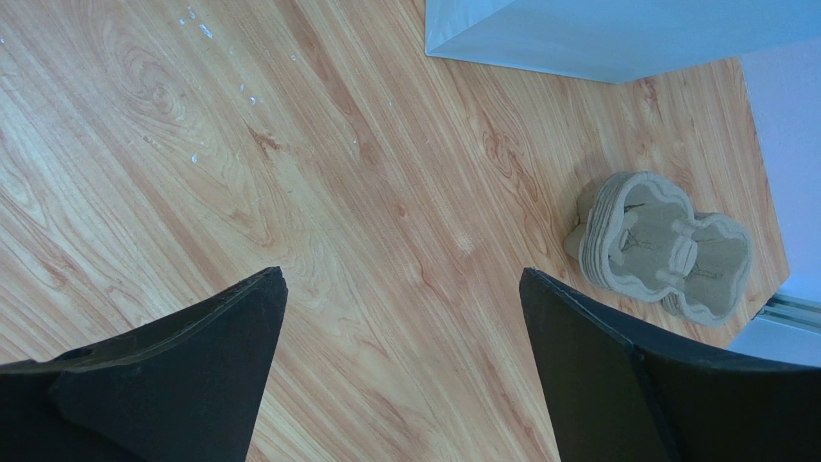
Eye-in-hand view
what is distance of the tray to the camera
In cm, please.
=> The range from the camera to the tray is 37.3 cm.
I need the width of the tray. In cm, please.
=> To grasp the tray, the gripper must open about 10.4 cm.
